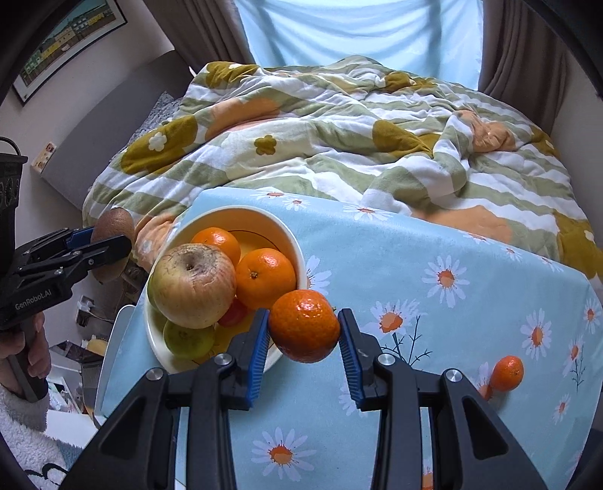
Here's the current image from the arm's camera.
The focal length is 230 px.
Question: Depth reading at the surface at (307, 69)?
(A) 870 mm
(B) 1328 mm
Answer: A

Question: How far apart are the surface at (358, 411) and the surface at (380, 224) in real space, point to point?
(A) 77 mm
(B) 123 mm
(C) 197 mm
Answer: C

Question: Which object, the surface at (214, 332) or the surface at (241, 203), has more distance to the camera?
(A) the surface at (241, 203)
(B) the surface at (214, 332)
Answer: A

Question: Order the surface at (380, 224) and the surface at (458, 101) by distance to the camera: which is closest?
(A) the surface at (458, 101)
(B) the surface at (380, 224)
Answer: B

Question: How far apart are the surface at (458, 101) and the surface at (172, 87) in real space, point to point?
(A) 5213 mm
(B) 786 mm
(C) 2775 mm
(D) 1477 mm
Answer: D

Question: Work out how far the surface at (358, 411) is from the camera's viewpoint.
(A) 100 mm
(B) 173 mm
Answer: B

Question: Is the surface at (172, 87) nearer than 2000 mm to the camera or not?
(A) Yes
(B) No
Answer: A

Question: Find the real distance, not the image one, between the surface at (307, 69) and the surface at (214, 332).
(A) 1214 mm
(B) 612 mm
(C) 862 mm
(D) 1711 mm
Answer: A

